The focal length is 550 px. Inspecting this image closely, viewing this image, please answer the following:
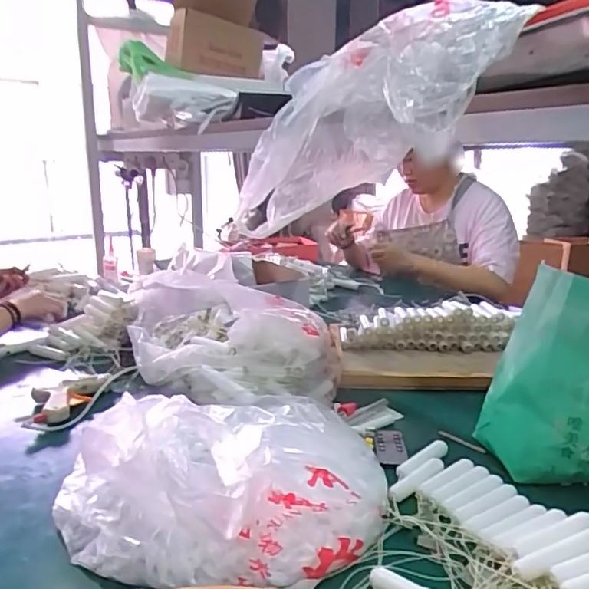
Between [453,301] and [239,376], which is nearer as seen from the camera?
[239,376]

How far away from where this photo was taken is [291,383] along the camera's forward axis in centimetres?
79.0

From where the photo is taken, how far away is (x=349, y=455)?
62.3 centimetres

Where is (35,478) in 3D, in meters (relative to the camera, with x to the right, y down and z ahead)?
(-0.309, 0.220, 0.652)

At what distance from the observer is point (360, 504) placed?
53.7cm

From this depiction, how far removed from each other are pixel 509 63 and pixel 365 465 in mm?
444

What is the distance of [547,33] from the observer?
0.471 m

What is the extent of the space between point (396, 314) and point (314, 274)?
1.778 feet

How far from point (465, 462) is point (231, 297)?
45.8 cm

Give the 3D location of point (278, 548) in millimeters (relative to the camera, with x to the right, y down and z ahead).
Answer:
(-14, 231, 495)

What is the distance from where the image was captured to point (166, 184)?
182.0 centimetres

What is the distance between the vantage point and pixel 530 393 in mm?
638

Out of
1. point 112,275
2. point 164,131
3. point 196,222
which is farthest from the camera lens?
point 196,222

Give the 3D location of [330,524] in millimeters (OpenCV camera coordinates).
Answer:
(35, 223, 529)

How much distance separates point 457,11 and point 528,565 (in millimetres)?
539

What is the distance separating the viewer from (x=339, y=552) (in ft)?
1.665

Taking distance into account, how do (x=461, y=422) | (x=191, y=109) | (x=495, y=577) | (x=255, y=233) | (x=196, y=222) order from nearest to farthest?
(x=495, y=577)
(x=255, y=233)
(x=461, y=422)
(x=191, y=109)
(x=196, y=222)

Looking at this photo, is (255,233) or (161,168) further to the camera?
(161,168)

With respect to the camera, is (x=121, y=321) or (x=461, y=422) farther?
(x=121, y=321)

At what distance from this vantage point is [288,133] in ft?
2.372

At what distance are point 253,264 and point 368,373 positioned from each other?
55.5cm

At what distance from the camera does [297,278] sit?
1.198 m

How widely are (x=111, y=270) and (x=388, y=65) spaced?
1.275 meters
